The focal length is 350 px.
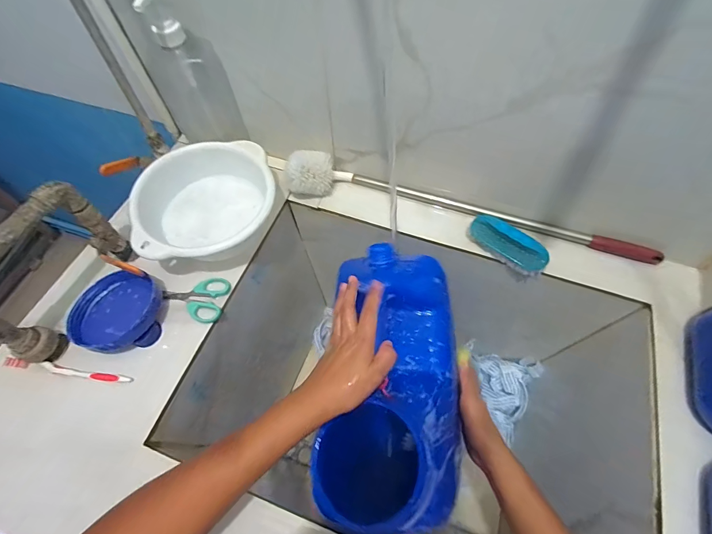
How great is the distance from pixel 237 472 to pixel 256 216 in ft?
1.055

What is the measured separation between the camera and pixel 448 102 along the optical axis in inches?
17.99

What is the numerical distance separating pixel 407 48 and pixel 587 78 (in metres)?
0.201

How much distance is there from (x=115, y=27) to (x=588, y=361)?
0.965 metres

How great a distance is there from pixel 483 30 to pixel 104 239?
570 millimetres

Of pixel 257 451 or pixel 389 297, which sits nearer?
pixel 257 451

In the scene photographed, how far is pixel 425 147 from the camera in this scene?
52.4cm

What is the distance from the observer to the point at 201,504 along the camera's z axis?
29.3 centimetres

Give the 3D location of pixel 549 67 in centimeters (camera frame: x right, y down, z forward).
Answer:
(21.1, -21.7, 38.1)

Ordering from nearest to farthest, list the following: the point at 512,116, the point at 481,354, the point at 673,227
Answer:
the point at 512,116 → the point at 673,227 → the point at 481,354

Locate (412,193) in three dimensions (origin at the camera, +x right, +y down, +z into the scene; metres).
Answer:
(0.091, -0.118, 0.570)

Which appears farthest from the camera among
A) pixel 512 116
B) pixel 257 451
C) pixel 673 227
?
pixel 673 227

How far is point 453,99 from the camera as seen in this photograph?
45.1 centimetres

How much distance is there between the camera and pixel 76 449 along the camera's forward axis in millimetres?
435

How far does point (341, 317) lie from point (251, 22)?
41.5 centimetres

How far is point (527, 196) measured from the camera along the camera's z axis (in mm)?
512

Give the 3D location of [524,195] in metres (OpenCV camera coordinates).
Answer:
(0.247, -0.105, 0.512)

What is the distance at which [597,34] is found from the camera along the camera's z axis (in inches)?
13.40

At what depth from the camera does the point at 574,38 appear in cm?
35.2

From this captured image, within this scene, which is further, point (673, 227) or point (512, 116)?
point (673, 227)

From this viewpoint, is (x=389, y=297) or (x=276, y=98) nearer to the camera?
(x=389, y=297)

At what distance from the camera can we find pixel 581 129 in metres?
0.415

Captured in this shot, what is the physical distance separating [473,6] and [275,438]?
481 millimetres
